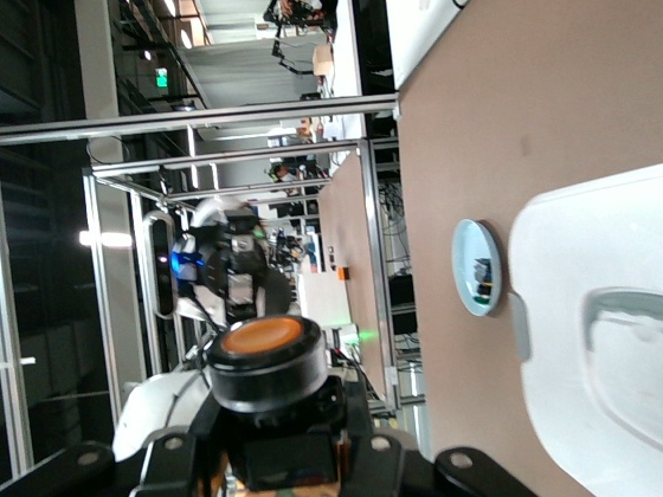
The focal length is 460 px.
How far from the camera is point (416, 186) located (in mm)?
1268

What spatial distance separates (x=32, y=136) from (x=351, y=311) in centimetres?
209.6

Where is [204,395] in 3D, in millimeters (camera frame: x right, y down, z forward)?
(-134, 156, 481)

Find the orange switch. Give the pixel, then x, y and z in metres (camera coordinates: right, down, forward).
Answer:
(269, 365), at (-0.017, 0.031, 0.122)

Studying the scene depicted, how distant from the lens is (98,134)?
4.155 feet

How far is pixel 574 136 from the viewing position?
571 mm

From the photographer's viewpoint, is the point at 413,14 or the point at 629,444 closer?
the point at 629,444

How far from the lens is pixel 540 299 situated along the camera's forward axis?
399 millimetres

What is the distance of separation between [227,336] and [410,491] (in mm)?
67

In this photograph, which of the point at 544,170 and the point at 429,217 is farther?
the point at 429,217

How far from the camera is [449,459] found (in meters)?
0.11

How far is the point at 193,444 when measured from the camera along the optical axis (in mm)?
117

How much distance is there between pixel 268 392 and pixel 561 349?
330mm

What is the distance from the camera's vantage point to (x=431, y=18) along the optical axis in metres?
1.01

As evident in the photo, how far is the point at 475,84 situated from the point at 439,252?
1.386 ft

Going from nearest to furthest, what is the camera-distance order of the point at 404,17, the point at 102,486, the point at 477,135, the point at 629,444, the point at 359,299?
1. the point at 102,486
2. the point at 629,444
3. the point at 477,135
4. the point at 404,17
5. the point at 359,299

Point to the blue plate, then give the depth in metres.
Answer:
[474, 268], 0.880 metres

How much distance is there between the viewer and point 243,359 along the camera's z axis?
123 mm

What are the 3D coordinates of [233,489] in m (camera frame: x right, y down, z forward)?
(-0.030, 0.075, 0.142)
